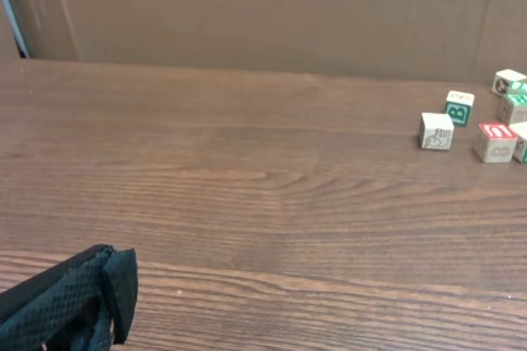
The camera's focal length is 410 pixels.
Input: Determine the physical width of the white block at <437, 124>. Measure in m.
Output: 0.03
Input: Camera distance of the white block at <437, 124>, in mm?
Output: 431
